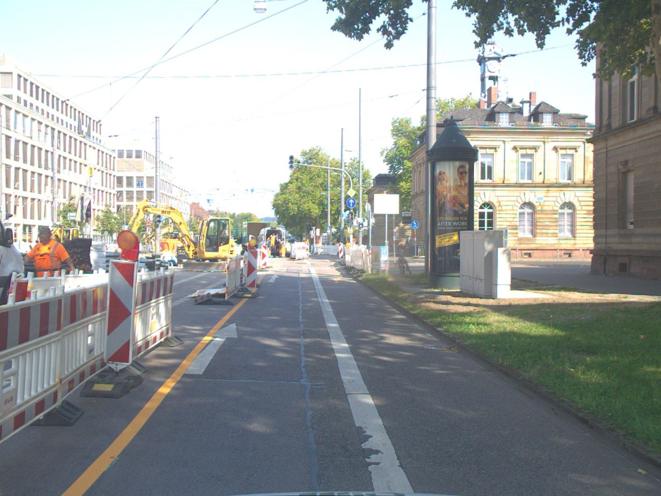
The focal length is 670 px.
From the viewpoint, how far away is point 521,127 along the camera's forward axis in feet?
181

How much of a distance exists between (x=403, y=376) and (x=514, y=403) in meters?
1.65

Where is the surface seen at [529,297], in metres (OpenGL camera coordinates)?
(4.84, -1.14, -16.29)

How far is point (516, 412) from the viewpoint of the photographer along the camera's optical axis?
21.1ft

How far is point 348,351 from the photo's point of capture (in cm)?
986

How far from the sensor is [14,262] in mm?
13036

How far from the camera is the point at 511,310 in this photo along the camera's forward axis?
14112mm

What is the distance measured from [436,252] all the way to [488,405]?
50.1 feet

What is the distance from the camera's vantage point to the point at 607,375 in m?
7.32

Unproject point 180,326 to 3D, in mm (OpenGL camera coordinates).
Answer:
(-2693, -1346, -11923)

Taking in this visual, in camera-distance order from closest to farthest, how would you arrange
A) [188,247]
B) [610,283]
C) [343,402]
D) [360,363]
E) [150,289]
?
1. [343,402]
2. [150,289]
3. [360,363]
4. [610,283]
5. [188,247]

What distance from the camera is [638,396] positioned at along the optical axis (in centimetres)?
638

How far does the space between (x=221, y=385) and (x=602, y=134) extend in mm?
23912

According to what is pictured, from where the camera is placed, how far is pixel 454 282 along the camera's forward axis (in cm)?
2136

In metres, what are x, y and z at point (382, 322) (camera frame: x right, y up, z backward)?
(1.06, -1.44, -13.59)

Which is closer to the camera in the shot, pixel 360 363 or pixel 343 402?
pixel 343 402

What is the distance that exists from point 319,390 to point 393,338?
4304mm

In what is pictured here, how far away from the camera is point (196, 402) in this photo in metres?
6.76

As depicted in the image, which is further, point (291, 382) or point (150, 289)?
point (150, 289)

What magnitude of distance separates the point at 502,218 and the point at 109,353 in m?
51.5

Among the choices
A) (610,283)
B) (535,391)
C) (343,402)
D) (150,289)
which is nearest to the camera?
(343,402)

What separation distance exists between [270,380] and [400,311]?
28.1 ft

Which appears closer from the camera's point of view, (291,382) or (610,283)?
(291,382)
